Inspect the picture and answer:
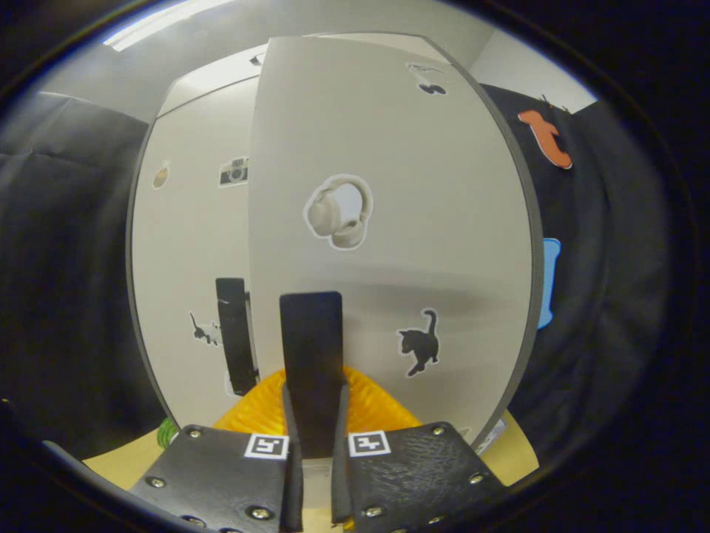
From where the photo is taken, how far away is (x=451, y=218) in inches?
6.62

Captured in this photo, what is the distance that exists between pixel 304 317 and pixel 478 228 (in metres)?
0.15

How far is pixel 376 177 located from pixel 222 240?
0.17 meters

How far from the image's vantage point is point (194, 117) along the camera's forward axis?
0.21 m

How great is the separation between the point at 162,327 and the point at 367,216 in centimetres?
30.0

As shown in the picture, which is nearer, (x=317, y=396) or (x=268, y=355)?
(x=317, y=396)

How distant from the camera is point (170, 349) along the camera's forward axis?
0.751 ft

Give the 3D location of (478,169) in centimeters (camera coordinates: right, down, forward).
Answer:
(10.9, -9.2, 16.7)

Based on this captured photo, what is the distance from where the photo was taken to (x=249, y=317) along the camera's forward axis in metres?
0.19

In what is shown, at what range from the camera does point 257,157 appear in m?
0.17

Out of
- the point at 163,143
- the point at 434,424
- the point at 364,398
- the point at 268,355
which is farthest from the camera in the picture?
the point at 163,143

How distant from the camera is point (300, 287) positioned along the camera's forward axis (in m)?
0.16

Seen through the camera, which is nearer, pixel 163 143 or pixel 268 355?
pixel 268 355

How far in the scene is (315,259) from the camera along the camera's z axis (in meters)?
0.16

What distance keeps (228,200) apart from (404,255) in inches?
7.40

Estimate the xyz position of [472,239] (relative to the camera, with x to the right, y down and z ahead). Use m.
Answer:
(0.092, -0.024, 0.169)

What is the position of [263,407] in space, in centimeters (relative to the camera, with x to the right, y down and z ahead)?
(-4.1, 7.7, 8.9)

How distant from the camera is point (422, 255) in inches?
6.57

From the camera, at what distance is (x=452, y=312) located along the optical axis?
16.8cm

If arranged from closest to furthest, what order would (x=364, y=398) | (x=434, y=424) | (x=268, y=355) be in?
(x=434, y=424)
(x=364, y=398)
(x=268, y=355)

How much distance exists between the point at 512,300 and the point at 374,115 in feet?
0.68

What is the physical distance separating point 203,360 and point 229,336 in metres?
0.10
